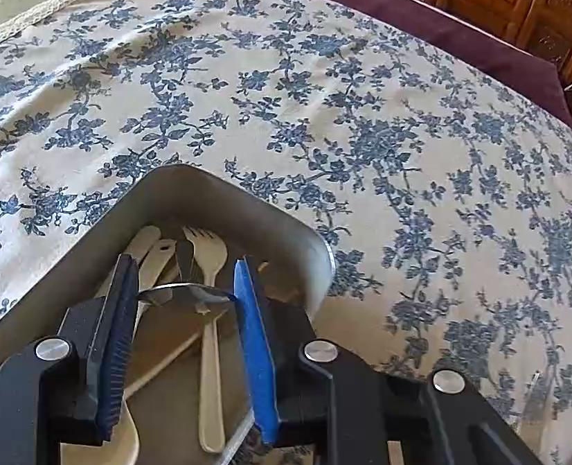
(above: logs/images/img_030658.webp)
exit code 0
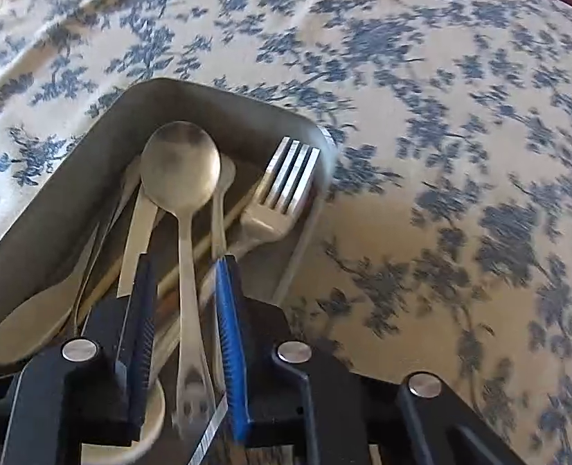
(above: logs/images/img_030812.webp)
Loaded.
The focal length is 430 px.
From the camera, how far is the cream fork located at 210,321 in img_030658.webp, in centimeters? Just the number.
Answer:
24.8
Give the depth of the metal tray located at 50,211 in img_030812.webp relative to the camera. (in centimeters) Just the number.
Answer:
18.5
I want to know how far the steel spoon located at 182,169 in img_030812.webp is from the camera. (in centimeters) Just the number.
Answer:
21.5
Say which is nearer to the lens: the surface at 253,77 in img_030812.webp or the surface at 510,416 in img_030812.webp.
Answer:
surface at 510,416 in img_030812.webp
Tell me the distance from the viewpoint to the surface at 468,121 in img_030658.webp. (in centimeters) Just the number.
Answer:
47.0
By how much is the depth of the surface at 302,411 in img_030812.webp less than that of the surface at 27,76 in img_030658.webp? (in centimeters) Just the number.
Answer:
25.4
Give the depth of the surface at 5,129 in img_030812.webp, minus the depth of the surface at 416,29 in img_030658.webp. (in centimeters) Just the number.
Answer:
-62.1
